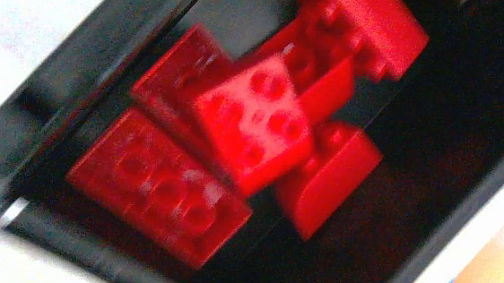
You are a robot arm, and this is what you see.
the red lego located at (134, 172) physical width (cm)	3.4
approx. length of the red lego located at (134, 172) (cm)	6.4
the red lego located at (134, 172) depth from viewpoint (cm)	13.1
the black container located at (485, 94) depth (from camera) (cm)	14.0
